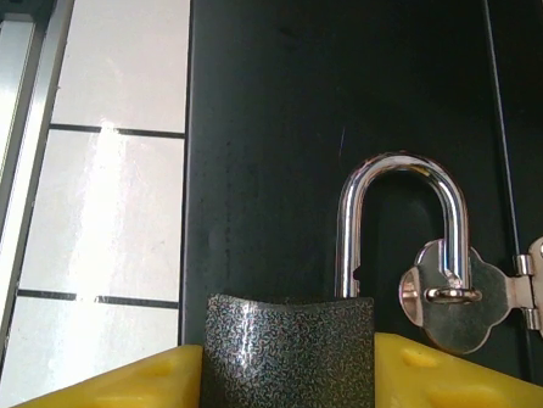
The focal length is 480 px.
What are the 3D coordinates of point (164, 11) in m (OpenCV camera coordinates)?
(-0.069, -0.125, 0.307)

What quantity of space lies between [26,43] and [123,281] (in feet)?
0.545

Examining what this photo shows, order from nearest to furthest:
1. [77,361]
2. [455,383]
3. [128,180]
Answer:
[455,383] < [77,361] < [128,180]

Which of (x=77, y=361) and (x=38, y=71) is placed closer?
(x=77, y=361)

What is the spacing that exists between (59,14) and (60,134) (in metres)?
0.083

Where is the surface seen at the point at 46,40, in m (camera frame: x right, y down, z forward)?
(-0.144, -0.104, 0.302)

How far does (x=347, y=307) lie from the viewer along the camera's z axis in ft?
0.295

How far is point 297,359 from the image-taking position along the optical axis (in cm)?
8.7

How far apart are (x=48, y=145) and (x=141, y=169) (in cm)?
6.0

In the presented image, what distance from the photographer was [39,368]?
0.263 metres

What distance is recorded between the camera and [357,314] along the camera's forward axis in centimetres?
9.0

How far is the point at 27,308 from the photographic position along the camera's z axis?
269 millimetres

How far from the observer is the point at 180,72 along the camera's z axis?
299 millimetres

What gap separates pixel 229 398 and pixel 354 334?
0.082 feet

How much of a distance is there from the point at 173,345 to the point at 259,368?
7.61 inches

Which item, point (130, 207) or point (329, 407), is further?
point (130, 207)

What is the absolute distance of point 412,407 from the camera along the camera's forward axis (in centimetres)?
6.5

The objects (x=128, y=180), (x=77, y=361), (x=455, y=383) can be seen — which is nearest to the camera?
(x=455, y=383)

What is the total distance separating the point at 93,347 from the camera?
10.45 inches

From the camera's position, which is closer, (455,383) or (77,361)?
(455,383)

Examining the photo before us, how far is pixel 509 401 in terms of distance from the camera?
0.218 feet

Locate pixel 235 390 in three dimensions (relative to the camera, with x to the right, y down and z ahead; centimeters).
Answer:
(-0.6, 3.3, 8.6)

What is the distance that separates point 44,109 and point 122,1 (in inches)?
3.39
